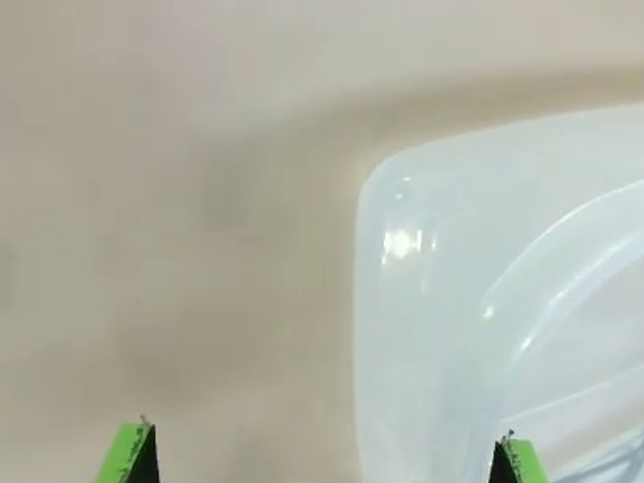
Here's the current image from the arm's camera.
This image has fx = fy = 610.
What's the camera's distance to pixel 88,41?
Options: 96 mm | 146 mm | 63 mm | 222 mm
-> 146 mm
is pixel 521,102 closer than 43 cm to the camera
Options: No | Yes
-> Yes
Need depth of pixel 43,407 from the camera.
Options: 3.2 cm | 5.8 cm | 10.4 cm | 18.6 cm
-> 18.6 cm
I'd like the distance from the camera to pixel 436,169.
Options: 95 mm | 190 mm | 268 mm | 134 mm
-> 190 mm
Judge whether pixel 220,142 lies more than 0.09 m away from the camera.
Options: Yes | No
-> Yes
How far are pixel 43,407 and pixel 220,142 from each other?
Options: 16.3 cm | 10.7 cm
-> 10.7 cm
